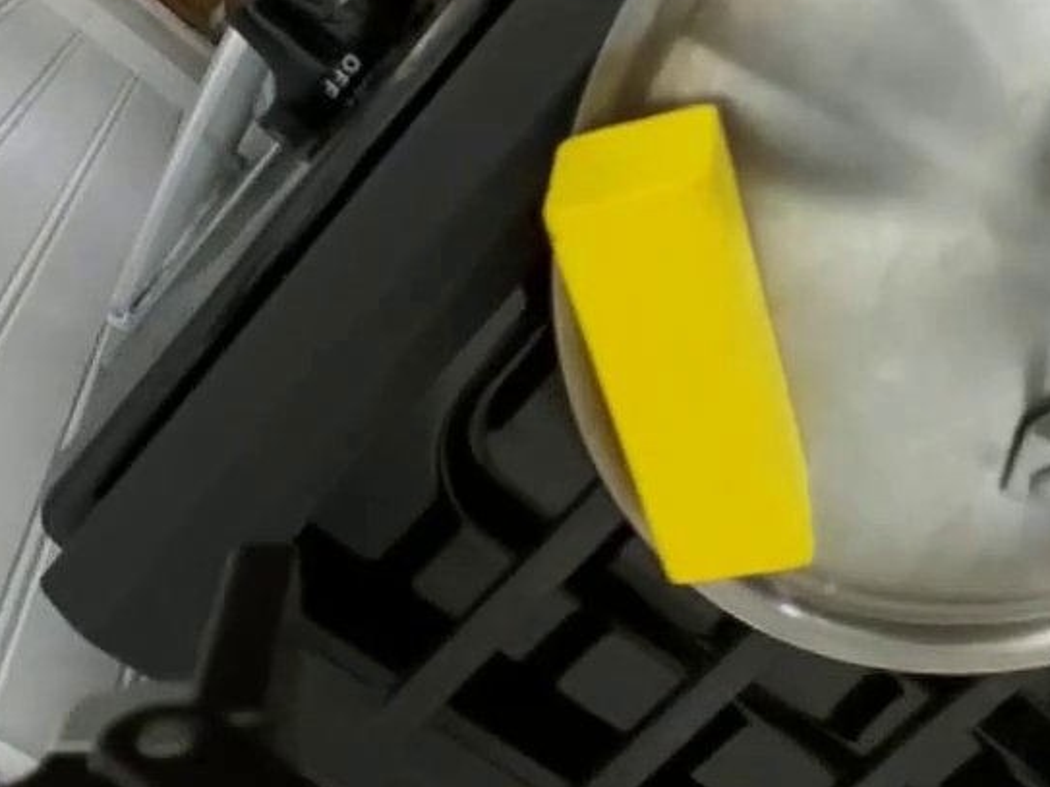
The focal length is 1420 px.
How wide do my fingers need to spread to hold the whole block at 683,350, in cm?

3.0cm.

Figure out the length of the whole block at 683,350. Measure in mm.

83mm.

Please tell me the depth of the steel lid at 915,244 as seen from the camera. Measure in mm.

256mm.

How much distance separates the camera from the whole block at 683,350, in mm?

230mm.

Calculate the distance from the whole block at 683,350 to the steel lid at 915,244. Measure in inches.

2.2in.

